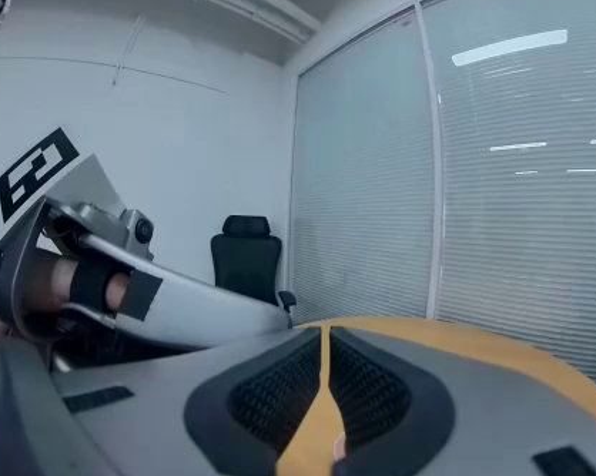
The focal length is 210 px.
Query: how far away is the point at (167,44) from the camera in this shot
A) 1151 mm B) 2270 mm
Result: A
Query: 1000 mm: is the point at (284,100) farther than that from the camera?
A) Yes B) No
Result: A
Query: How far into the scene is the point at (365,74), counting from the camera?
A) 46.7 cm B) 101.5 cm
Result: B
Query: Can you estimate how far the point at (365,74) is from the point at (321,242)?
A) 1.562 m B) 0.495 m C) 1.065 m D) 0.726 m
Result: C
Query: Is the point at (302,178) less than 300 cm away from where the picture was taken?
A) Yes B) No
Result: A
